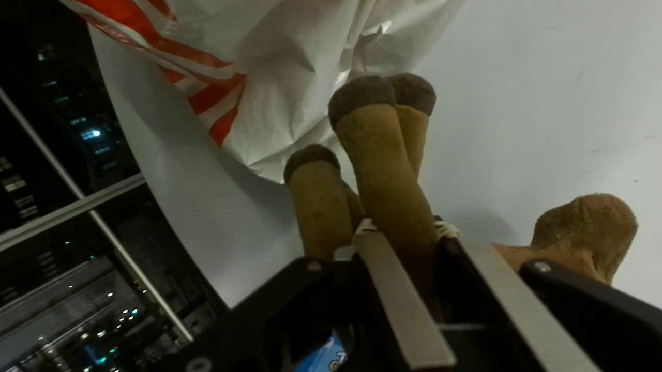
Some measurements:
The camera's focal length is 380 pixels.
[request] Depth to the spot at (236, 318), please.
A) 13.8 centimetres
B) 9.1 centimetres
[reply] B
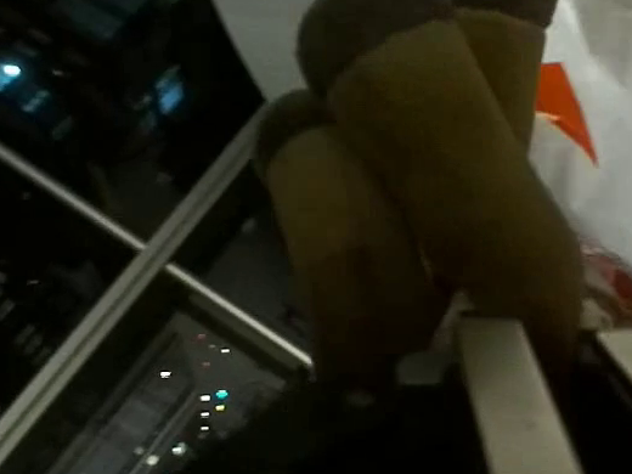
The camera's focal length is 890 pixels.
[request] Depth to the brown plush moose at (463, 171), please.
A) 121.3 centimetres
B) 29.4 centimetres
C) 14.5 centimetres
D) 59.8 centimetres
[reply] C
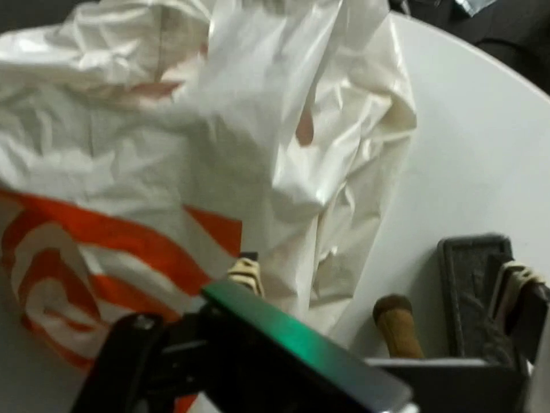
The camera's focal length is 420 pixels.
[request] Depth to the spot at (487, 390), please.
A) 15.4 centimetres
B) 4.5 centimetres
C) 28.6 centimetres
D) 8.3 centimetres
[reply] D
